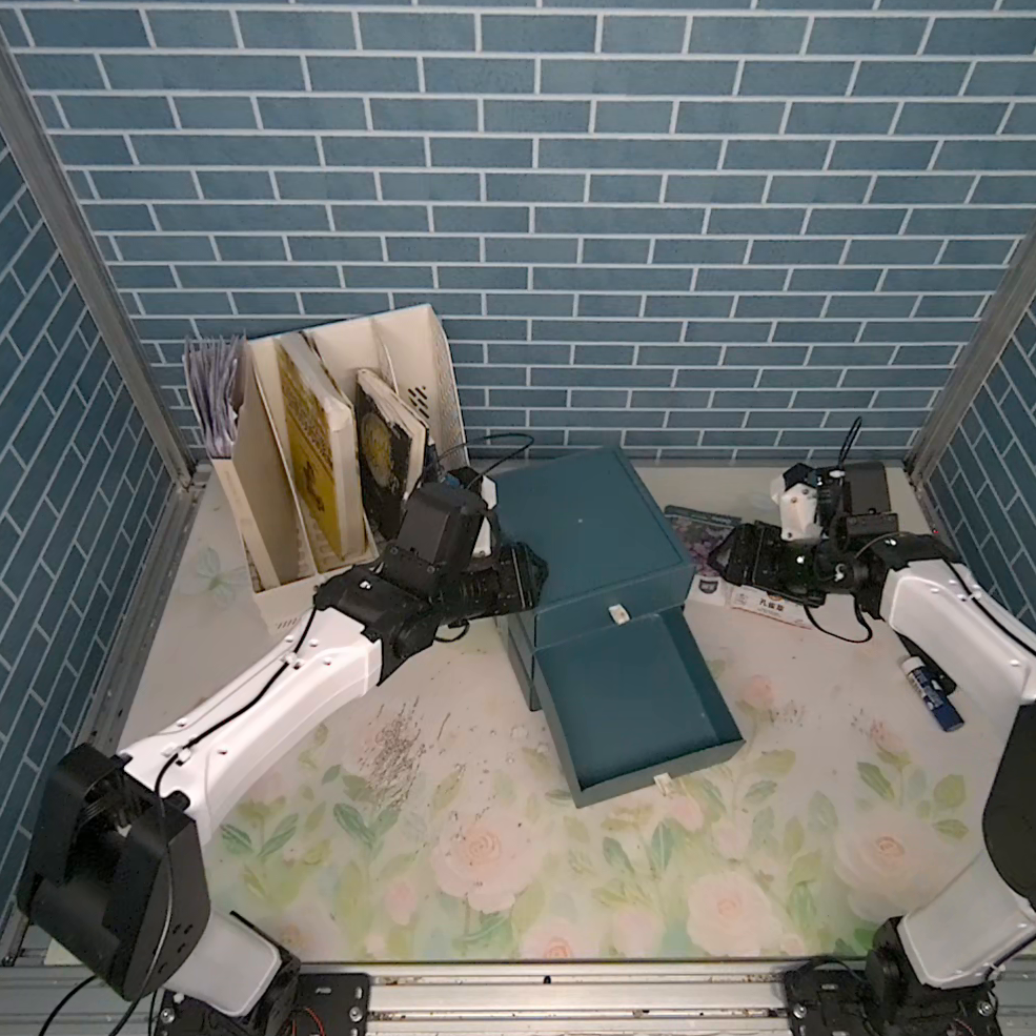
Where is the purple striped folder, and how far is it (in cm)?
(215, 364), 92.5 cm
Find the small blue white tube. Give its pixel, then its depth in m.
(934, 695), 0.964 m
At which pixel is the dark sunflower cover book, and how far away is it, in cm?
(391, 435), 100.3 cm
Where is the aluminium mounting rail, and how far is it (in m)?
(591, 1019), 0.768 m
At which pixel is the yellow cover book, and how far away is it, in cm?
(328, 455), 95.7 cm
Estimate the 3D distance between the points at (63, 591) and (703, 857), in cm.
82.2
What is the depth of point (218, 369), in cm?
91.7
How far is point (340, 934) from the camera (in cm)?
80.5
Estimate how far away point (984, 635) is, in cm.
55.6
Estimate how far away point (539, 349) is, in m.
1.11
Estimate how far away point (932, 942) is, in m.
0.64
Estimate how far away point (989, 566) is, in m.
1.11
